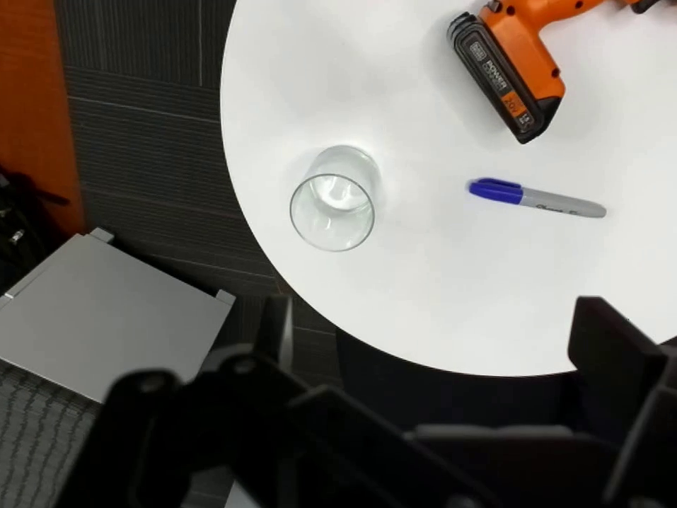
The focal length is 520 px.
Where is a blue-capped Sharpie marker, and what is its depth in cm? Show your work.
Location: (495, 189)
Endpoints: (469, 184), (605, 214)
Apparent size = √((605 - 469)² + (214 - 184)²) = 139 px
Physical size ≈ 14.1 cm
Depth = focal length · physical size / apparent size = 520 · 14.1 / 139 = 52.7 cm
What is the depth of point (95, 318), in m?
1.233
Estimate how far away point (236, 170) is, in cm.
57.3
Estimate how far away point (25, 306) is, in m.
1.159
